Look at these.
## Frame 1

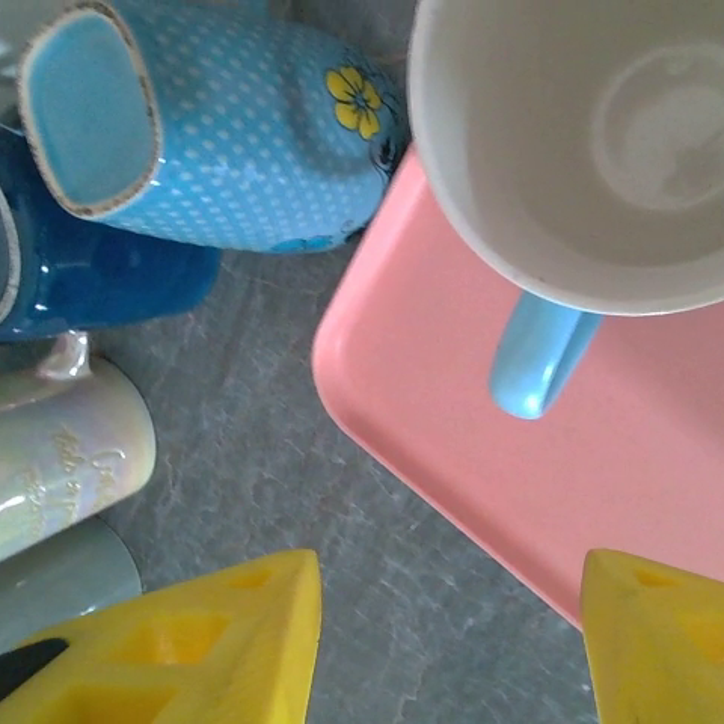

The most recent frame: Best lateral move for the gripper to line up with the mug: right.
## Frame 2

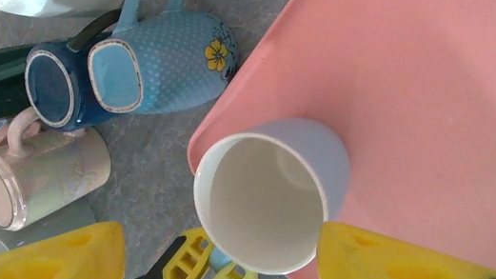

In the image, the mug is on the left.
